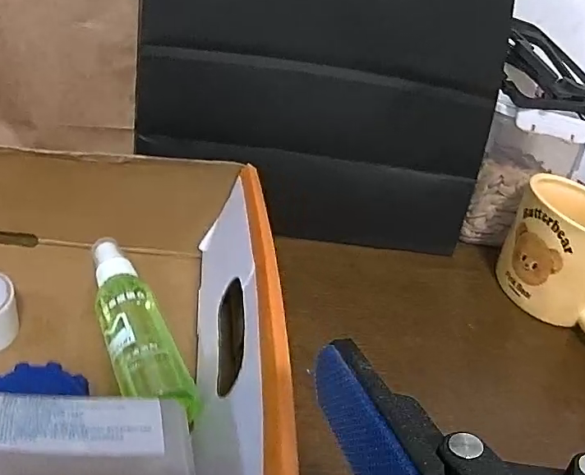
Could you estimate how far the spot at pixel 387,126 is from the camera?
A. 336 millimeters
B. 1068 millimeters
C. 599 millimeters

A. 336 millimeters

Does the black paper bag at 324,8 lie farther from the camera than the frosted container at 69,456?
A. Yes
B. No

A. Yes

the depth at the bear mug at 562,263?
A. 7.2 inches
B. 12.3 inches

B. 12.3 inches

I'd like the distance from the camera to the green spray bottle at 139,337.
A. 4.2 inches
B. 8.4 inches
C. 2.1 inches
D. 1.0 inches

B. 8.4 inches

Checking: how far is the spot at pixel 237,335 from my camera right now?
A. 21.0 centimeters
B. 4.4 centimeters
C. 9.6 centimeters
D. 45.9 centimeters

A. 21.0 centimeters

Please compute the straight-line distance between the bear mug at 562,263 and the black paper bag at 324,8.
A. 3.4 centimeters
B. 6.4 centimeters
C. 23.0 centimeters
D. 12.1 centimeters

C. 23.0 centimeters

